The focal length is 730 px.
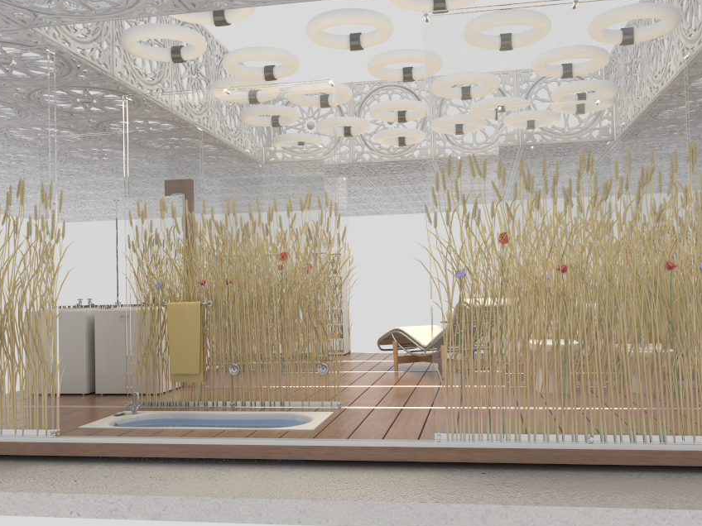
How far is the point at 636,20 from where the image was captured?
4.27 metres

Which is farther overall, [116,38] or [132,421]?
[116,38]

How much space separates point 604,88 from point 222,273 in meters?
3.22

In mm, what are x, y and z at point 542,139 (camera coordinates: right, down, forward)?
(1128, -729, 4332)

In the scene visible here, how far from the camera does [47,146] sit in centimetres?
489

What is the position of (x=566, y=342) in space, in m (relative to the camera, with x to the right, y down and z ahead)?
(1.25, 0.46, 4.27)

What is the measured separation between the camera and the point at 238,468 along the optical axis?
4543mm

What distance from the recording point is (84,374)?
6873mm

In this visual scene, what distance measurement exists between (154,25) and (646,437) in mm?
4677

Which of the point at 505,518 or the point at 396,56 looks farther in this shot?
the point at 396,56

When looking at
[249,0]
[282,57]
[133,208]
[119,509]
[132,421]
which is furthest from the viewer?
[282,57]

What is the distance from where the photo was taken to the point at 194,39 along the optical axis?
6044 millimetres

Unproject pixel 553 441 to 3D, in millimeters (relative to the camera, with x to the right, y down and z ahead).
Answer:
(1175, 1036, 4264)

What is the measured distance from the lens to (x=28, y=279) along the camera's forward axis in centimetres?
488

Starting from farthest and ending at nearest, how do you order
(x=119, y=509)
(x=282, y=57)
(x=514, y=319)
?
1. (x=282, y=57)
2. (x=514, y=319)
3. (x=119, y=509)

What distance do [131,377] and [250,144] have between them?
2.16m

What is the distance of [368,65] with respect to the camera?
273 inches

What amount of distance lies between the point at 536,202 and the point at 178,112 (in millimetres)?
3183

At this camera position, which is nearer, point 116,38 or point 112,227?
point 116,38

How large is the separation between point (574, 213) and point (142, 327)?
360cm

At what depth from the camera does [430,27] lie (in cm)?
447

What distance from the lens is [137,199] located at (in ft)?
20.0

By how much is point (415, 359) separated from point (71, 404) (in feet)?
12.3
